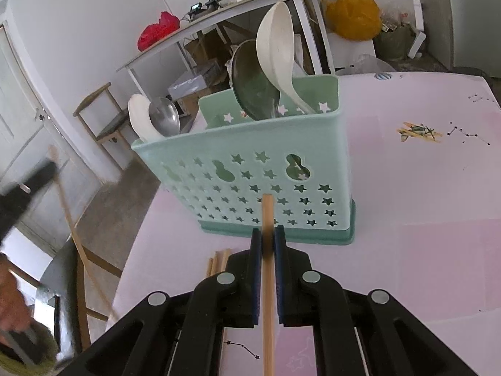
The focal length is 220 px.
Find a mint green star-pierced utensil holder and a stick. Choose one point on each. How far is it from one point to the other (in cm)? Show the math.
Mint green star-pierced utensil holder: at (220, 169), depth ≈ 16.6 cm
Stick: at (267, 198), depth ≈ 12.0 cm
Offset in the image plane ≈ 3.9 cm
Depth offset = 16.6 − 12.0 = 4.6 cm
Total distance = √(offset in the image plane² + depth offset²) = √(3.9² + 4.6²) = 6.0 cm
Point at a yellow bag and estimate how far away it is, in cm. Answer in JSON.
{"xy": [354, 16], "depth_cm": 111.4}
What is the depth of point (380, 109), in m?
0.32
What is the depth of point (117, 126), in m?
1.21
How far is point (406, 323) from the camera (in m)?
0.05
